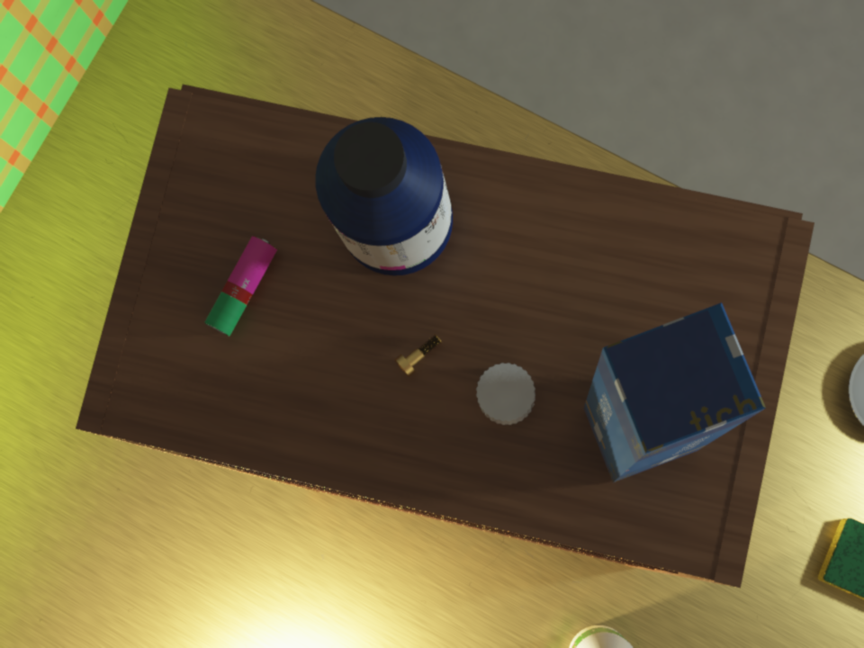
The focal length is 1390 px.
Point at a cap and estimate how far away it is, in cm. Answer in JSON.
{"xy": [506, 393], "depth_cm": 66.8}
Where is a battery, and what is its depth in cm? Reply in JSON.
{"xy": [240, 285], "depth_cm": 69.2}
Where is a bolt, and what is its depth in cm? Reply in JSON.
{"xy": [416, 355], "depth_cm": 68.5}
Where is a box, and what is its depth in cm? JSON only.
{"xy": [670, 392], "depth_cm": 47.3}
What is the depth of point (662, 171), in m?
2.20
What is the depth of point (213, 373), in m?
0.70
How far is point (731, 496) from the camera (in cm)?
67.2
